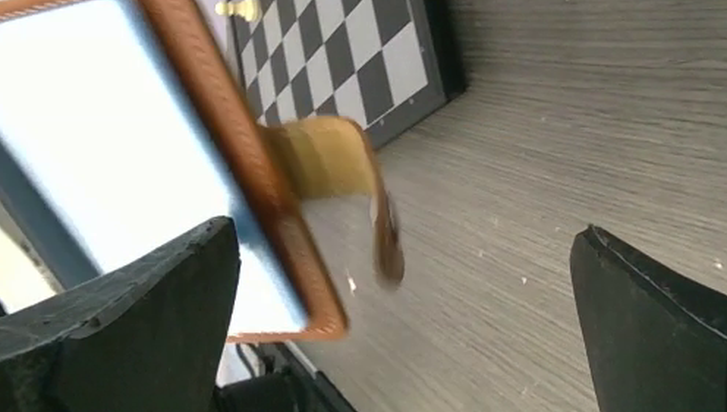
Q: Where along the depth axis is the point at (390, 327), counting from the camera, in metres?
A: About 0.431 metres
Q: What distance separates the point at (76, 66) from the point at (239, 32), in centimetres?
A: About 46.7 centimetres
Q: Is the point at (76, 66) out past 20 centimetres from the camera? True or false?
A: False
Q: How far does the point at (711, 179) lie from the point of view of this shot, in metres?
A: About 0.206 metres
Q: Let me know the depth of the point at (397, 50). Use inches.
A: About 13.4 inches
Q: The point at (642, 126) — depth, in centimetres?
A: About 22.9 centimetres
